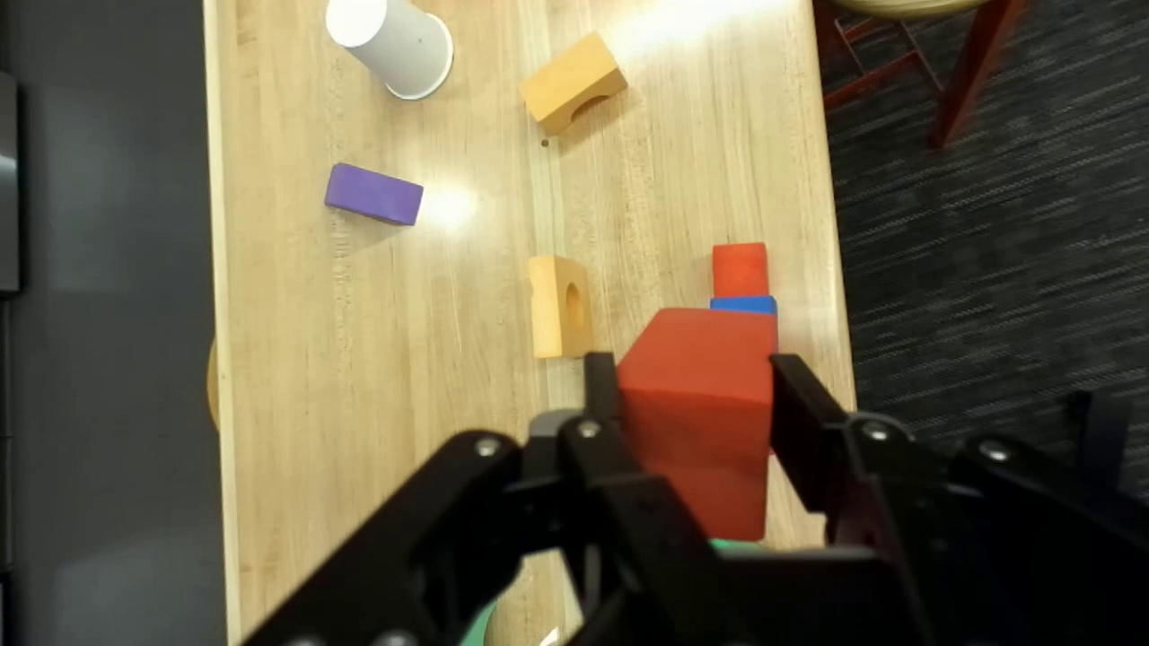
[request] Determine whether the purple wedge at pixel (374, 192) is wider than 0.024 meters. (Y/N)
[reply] Y
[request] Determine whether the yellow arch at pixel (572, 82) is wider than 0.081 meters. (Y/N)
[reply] N
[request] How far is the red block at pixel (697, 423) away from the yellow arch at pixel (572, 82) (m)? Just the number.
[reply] 0.427
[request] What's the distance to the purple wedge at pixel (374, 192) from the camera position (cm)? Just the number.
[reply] 58.0
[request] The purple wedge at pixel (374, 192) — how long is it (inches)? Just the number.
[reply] 3.2
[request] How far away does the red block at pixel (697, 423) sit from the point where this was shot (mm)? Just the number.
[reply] 144
